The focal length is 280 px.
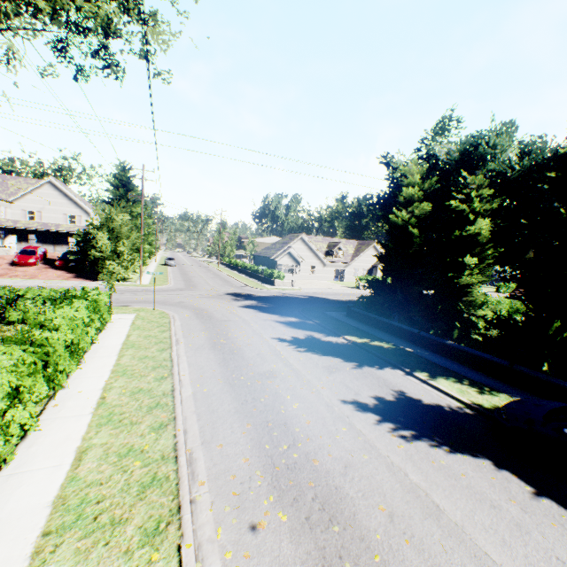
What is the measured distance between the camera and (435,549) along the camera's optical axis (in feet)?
14.9

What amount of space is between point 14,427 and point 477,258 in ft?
60.6

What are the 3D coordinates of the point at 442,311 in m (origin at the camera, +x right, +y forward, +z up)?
(7.92, 14.12, -1.39)

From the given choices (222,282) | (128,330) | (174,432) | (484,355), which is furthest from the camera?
(222,282)

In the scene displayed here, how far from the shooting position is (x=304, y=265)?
158 ft

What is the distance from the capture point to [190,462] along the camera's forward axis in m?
5.99

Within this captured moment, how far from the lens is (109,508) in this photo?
15.4 ft

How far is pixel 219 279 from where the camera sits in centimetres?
3903

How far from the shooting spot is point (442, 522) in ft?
16.5

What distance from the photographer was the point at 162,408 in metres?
7.61

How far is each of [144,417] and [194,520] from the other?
321 cm

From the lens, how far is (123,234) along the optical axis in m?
17.7

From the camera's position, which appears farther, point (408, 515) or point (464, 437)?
point (464, 437)

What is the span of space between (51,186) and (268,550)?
180 feet

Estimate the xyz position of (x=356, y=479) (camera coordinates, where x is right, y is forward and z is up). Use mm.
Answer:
(1508, 5848, -4048)

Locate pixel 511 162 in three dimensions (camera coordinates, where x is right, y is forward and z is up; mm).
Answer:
(12265, 15242, 6502)

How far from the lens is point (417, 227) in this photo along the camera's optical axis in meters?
18.1

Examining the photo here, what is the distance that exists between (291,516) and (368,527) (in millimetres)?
1318

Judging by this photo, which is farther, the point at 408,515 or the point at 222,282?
the point at 222,282

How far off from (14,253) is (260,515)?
1645 inches

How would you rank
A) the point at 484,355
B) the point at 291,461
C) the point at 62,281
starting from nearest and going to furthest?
the point at 291,461
the point at 484,355
the point at 62,281

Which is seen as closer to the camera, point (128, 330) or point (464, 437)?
point (464, 437)

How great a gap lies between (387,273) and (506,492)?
14132mm
